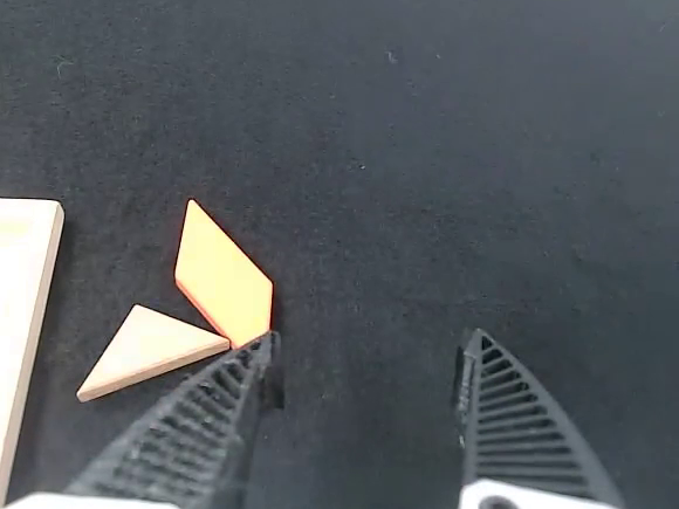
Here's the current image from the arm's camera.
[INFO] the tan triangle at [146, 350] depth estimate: 16.6 centimetres
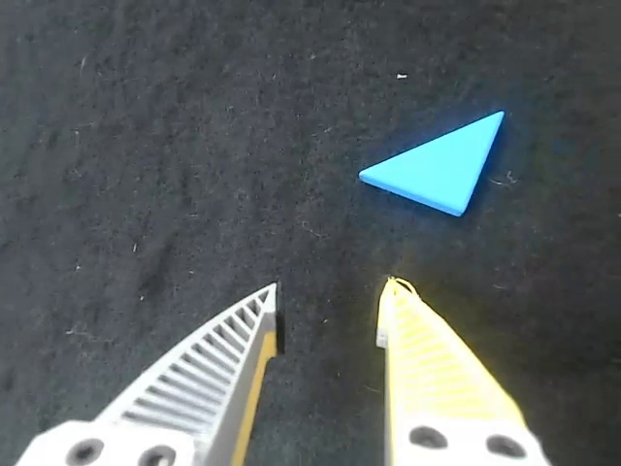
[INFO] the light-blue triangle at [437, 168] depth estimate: 13.6 centimetres
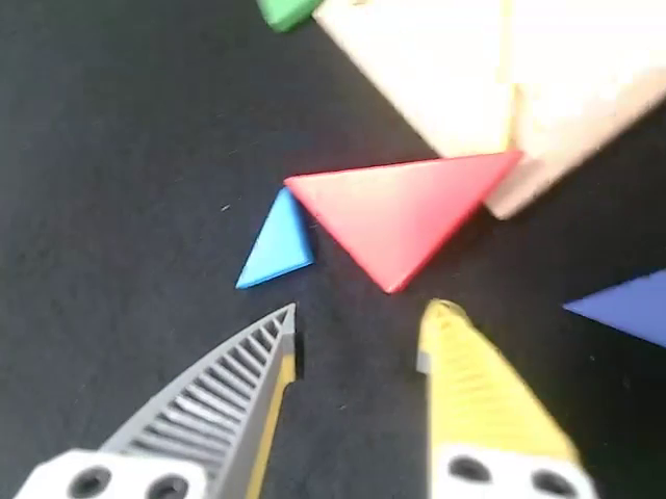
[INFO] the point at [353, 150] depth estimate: 19.9 centimetres
